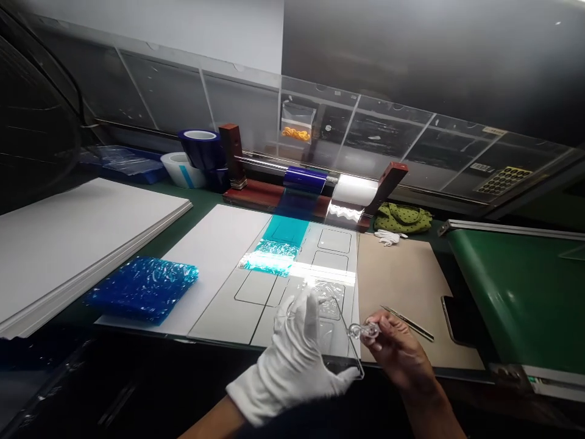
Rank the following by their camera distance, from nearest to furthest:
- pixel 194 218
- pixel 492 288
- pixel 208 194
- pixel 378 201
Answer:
pixel 492 288
pixel 378 201
pixel 194 218
pixel 208 194

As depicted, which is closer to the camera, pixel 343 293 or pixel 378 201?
pixel 343 293

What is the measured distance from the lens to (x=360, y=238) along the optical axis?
2.259ft

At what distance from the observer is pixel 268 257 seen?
1.957 feet

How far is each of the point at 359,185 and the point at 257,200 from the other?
14.65 inches

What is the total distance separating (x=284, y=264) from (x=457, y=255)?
51.7 cm

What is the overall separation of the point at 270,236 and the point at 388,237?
443 mm

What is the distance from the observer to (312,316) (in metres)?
0.234

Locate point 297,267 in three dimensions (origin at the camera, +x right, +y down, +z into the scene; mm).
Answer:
(16, 193, 579)

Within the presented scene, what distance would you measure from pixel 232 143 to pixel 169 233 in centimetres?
43.6

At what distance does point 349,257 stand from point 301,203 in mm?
302

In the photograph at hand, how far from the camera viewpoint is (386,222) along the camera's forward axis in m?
0.694

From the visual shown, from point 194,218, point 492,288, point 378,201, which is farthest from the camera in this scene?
point 194,218

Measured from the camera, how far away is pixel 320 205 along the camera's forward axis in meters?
0.684

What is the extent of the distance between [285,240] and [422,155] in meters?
0.600

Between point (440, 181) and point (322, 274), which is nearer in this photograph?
point (322, 274)

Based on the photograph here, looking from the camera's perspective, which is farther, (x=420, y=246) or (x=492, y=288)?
(x=420, y=246)

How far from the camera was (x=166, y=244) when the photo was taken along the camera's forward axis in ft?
2.197

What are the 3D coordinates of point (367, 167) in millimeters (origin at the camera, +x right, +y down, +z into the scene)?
(302, -275, 716)

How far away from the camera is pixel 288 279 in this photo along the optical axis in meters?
0.551

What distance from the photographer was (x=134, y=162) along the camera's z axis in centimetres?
82.9

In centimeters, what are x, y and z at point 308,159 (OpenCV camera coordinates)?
(6.2, -30.3, 72.0)

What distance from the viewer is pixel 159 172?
847mm
